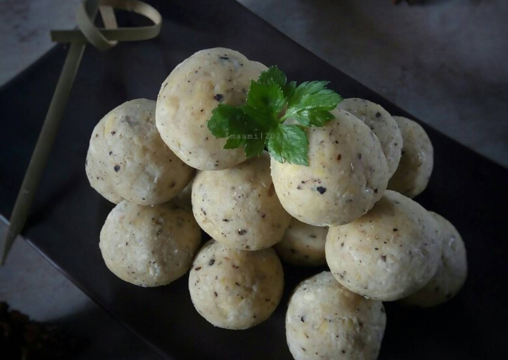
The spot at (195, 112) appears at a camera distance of 18.9 cm.
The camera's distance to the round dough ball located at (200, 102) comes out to 18.9 cm.
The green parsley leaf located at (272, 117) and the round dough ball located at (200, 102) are 1.9 cm apart.
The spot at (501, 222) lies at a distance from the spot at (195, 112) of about 12.2 cm.
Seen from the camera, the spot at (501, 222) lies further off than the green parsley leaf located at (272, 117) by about 6.4 cm.
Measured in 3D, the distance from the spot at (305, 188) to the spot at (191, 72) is 4.3 cm.
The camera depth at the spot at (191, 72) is 19.2 cm.
